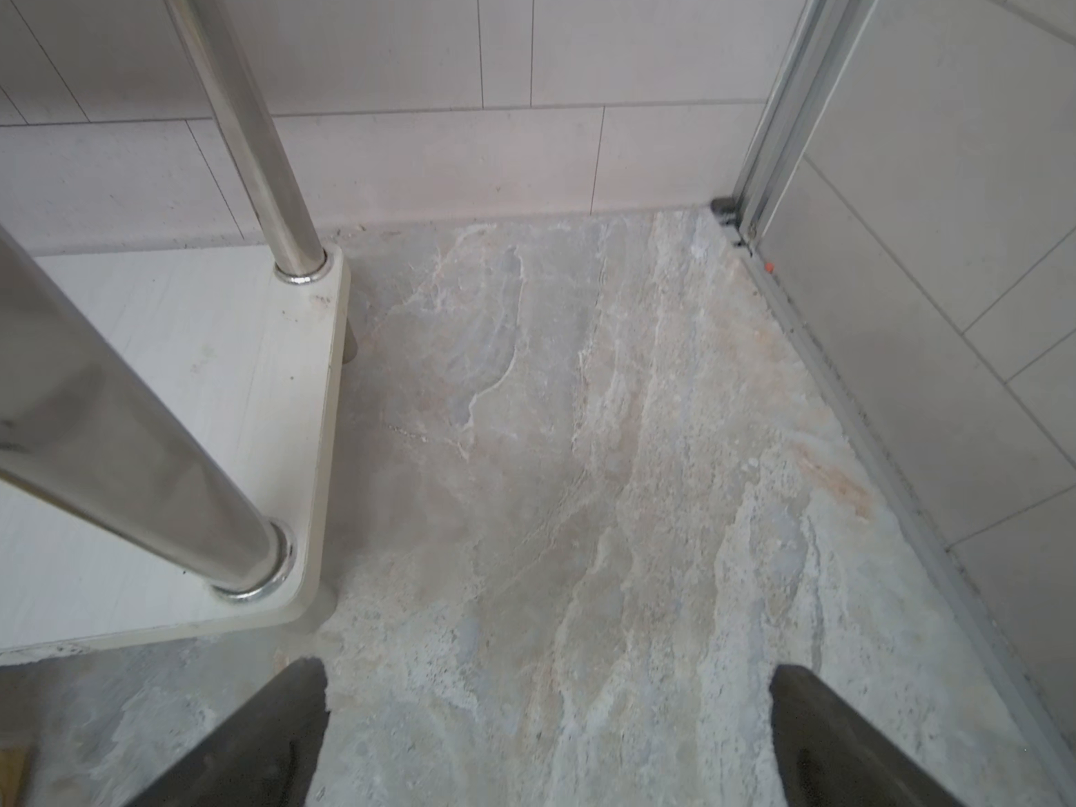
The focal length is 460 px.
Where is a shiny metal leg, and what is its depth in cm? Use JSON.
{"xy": [190, 14], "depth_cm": 16.7}
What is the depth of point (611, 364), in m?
0.33
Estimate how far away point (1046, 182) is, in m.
0.24
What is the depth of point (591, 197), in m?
0.43
